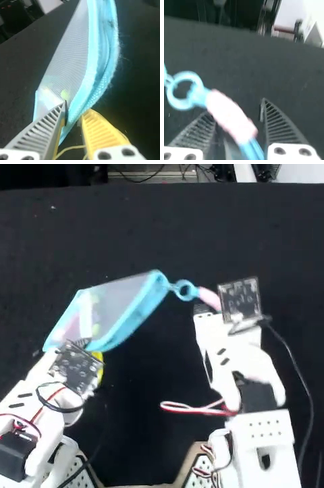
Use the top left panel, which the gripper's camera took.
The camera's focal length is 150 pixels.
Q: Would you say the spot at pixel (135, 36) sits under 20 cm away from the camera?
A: No.
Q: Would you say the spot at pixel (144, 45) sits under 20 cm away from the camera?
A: No.
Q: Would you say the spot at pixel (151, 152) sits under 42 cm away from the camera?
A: Yes.
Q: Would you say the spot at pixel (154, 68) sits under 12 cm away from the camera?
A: No.
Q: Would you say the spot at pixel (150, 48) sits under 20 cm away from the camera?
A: No.
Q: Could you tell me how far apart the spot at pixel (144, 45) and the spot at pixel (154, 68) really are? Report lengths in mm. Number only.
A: 55
